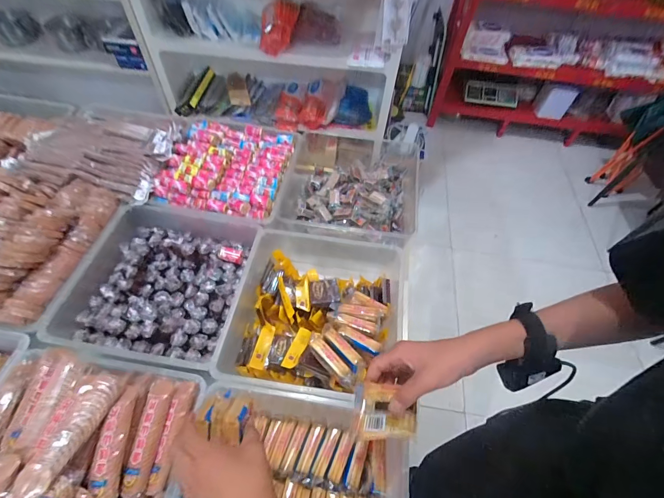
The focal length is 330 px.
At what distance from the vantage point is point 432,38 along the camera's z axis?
1577 millimetres

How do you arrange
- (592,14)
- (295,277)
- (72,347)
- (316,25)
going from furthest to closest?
1. (592,14)
2. (316,25)
3. (295,277)
4. (72,347)

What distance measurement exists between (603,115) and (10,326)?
2316mm

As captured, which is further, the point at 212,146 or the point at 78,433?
the point at 212,146

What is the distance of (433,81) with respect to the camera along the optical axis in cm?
176.6

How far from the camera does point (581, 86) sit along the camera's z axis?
1.607 meters

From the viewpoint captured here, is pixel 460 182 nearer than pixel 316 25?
No

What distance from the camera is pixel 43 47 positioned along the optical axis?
1180mm

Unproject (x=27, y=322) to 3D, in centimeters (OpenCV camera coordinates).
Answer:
(-46.6, 11.2, 50.5)

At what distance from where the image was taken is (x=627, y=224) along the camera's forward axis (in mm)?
1517

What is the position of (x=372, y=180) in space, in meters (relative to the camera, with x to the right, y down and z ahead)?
(0.095, -0.161, 0.776)

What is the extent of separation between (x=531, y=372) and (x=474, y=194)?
4.988ft

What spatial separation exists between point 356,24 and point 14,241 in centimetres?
115.9

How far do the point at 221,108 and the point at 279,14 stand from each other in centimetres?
43.8

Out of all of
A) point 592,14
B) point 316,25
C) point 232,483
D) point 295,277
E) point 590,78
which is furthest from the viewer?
point 590,78

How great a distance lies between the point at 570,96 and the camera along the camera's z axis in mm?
1641

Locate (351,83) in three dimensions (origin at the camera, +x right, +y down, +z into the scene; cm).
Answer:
(8.3, -70.9, 141.2)

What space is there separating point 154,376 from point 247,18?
3.750 ft

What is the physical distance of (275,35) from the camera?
43.14 inches

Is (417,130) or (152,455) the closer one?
(152,455)

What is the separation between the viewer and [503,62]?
159.7 cm

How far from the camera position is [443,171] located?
1.747 metres

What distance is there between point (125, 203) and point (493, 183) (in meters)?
1.721
